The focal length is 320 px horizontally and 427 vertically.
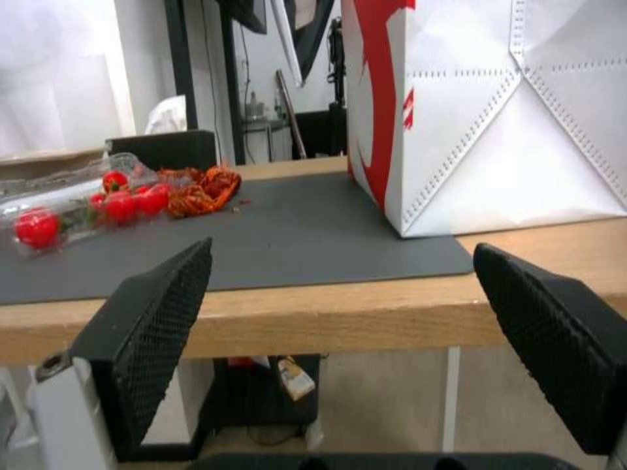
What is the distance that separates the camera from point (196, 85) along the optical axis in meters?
1.038

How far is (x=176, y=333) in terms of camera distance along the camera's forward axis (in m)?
0.093

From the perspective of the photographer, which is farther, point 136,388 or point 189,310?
point 189,310

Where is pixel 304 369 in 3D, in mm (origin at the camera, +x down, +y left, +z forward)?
(420, 46, 1306)

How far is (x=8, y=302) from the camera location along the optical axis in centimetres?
23.3

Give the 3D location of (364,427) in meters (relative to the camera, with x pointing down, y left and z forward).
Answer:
(0.539, -0.184, 1.165)

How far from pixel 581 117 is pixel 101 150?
27.39 inches

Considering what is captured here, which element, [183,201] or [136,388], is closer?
[136,388]

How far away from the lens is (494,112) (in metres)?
0.248

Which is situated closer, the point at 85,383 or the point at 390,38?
the point at 85,383

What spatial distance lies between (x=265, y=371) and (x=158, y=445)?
1.429 feet

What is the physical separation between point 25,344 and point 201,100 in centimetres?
98.3

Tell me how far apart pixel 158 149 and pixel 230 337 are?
26.57 inches

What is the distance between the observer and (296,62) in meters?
1.300

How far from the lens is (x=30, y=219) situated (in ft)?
1.007

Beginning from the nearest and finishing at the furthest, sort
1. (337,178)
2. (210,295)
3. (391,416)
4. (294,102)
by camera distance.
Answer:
(210,295) < (337,178) < (391,416) < (294,102)

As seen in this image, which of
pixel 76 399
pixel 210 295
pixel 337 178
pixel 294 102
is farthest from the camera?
pixel 294 102

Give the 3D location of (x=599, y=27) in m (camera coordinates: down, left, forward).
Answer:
(-0.117, -0.213, 0.235)

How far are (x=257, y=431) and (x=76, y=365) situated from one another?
1.237 m

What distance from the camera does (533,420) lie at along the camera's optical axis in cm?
110.7

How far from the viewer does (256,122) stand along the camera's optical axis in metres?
1.885

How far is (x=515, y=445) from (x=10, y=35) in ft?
5.701

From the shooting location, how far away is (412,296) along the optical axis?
0.184 m
